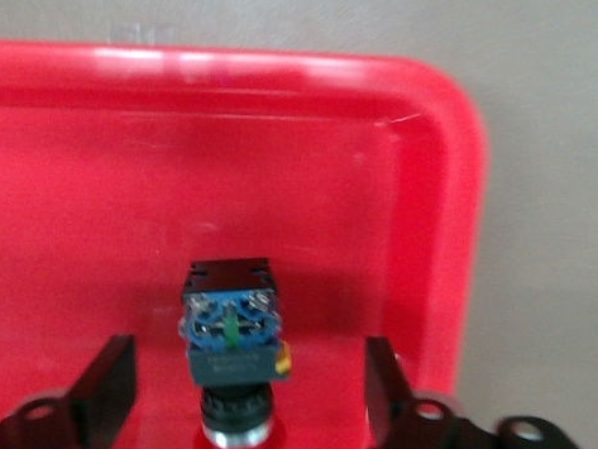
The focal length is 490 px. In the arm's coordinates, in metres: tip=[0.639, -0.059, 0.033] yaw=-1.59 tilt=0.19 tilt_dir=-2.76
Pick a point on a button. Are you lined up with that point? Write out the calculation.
Button: at (233, 333)
Where the gripper would land: (249, 336)
Gap right in the image ≈ -0.005 m
Gap up in the image ≈ 0.002 m
Image right, in the arm's axes = (cos(yaw), sin(yaw)) = (cos(-1.59), sin(-1.59)) = (-0.019, -1.000)
Image up, in the arm's axes = (-sin(yaw), cos(yaw)) = (1.000, -0.019)
Move = gap right × image right + gap up × image up = -0.005 × (-0.019, -1.000) + 0.002 × (1.000, -0.019) = (0.002, 0.005) m
New position = tip + move = (0.639, -0.059) + (0.002, 0.005) = (0.641, -0.054) m
Length of the move = √(0.002² + 0.005²) = 0.005 m
Lined up (within 0.02 m)? 0.005 < 0.02, so yes
